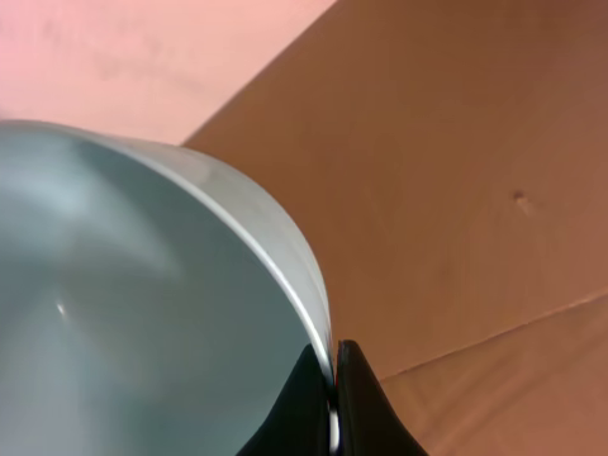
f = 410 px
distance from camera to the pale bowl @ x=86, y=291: 0.153m
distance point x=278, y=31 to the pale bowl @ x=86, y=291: 0.399m
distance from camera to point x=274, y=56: 0.500m
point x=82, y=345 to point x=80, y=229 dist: 0.045m
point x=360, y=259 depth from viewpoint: 0.467m
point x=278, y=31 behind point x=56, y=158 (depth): 0.339m
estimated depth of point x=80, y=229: 0.143m
